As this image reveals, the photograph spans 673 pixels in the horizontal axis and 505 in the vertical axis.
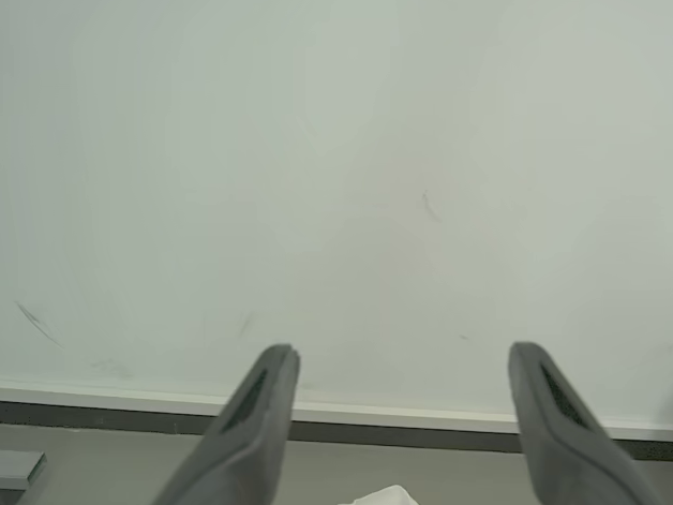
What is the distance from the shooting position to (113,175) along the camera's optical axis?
0.613 metres

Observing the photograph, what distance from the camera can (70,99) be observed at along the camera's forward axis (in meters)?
0.582

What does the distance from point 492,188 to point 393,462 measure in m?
0.410

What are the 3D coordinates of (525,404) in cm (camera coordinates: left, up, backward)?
(-3.4, -2.7, -8.8)

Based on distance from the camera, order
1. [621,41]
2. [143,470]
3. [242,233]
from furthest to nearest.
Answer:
[143,470] > [242,233] > [621,41]

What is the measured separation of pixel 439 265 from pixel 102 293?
1.373 feet

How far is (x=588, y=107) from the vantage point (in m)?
0.547

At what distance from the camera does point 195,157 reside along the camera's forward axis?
23.56 inches

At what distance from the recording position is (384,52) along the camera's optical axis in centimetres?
54.2

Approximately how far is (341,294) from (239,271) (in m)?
0.126

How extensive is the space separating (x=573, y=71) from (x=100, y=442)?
0.759 m

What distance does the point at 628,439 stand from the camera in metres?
0.710

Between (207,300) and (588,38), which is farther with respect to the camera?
(207,300)

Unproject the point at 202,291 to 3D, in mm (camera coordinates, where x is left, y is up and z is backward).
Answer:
(164, -49, -668)

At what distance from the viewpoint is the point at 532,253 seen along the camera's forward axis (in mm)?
619

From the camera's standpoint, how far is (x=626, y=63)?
20.72 inches

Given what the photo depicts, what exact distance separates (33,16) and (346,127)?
0.315 meters

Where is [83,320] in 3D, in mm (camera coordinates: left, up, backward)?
(322, -88, -696)

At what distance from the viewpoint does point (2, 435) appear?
74.0cm

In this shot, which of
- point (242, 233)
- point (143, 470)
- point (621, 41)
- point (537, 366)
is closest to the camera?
point (537, 366)

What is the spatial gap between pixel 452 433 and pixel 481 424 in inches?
1.92

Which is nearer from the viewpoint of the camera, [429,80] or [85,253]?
[429,80]

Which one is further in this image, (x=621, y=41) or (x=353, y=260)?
(x=353, y=260)
